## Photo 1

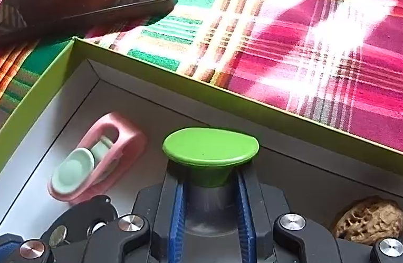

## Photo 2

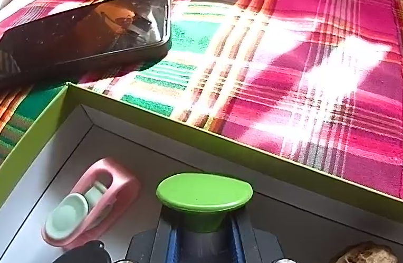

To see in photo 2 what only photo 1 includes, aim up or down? down
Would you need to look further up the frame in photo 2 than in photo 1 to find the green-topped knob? no
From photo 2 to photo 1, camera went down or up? down
